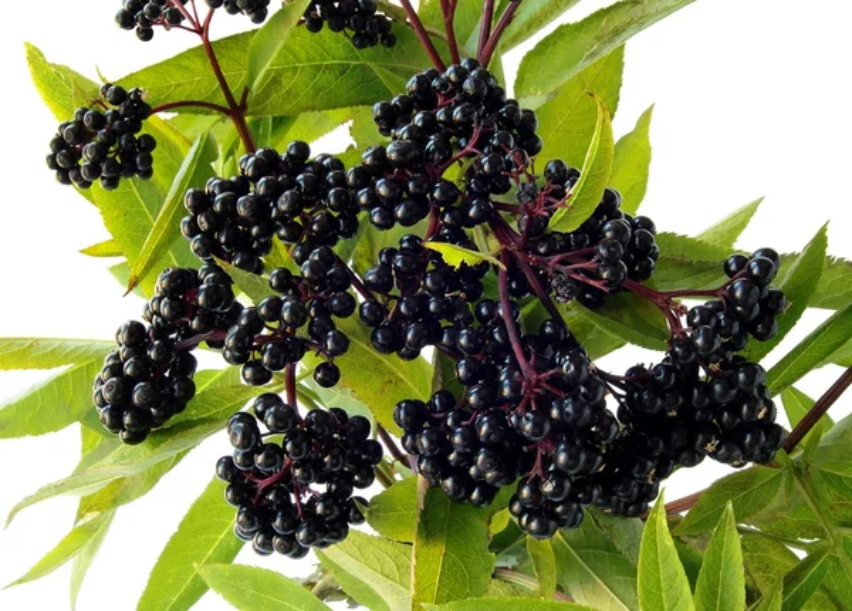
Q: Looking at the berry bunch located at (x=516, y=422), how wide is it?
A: About 4.0 centimeters
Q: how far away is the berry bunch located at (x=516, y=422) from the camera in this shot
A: About 27.2 centimeters
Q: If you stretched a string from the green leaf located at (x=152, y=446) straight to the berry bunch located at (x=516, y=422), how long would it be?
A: About 7.8 centimeters
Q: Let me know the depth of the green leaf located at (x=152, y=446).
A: About 30.6 centimeters
